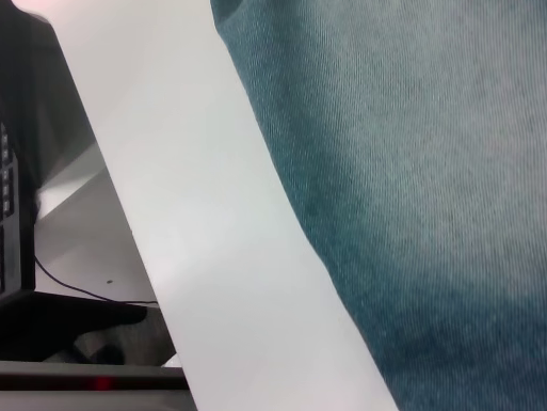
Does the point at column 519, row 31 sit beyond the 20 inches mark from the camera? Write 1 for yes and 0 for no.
0
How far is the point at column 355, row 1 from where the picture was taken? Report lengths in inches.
10.7 inches from the camera.
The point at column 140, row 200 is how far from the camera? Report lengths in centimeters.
I'd estimate 33.2 centimeters.
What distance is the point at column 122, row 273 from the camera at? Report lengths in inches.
Close to 38.2 inches.
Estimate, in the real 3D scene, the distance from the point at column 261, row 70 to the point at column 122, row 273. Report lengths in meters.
It comes to 0.732 meters.
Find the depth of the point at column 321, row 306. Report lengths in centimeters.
25.6 centimeters.
